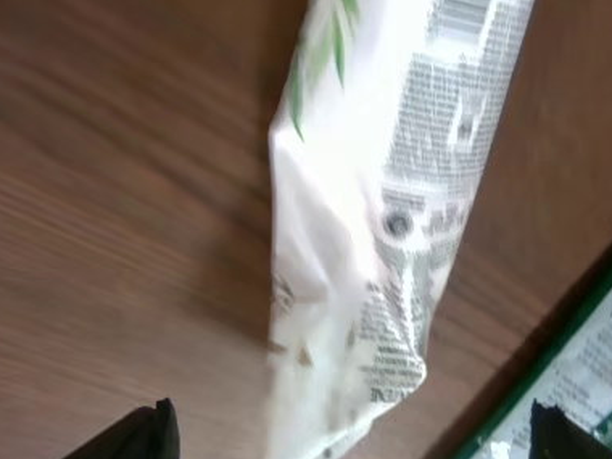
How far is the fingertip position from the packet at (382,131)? The fingertips are 78 millimeters from the packet at (382,131).
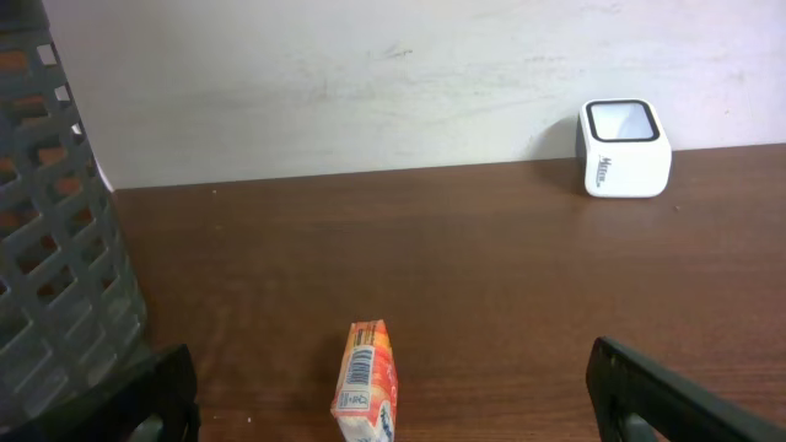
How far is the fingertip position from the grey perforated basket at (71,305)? The fingertips are 239 millimeters from the grey perforated basket at (71,305).
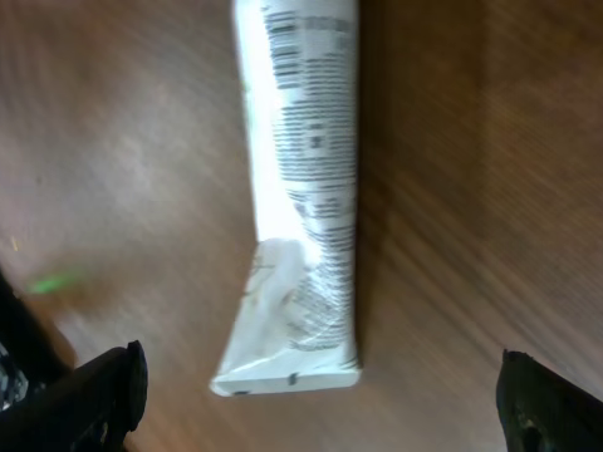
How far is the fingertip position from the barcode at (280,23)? The fingertips are 118 millimeters from the barcode at (280,23).
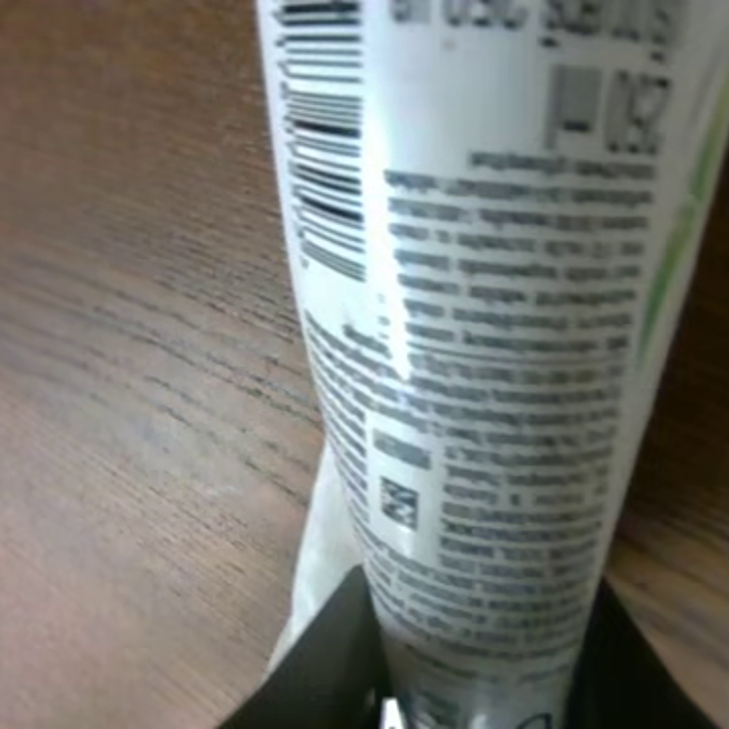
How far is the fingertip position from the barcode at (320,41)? The fingertips are 74 millimeters from the barcode at (320,41).
